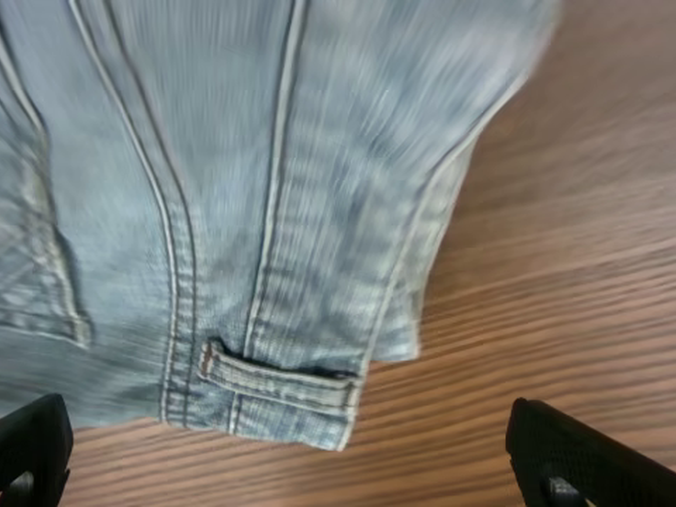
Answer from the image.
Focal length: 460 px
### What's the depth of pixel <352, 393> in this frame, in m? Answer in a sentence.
From the viewpoint of this photo, pixel <352, 393> is 0.218 metres away.

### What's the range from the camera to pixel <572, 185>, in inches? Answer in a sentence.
Measured from the camera, pixel <572, 185> is 6.9 inches away.

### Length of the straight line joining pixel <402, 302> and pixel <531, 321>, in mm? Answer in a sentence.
The direct distance between pixel <402, 302> and pixel <531, 321> works out to 57 millimetres.

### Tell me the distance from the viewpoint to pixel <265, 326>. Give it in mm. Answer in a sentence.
In camera coordinates, pixel <265, 326> has a depth of 199 millimetres.

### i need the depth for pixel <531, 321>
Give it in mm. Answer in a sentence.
Pixel <531, 321> is at a depth of 202 millimetres.

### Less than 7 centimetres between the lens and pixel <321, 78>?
no

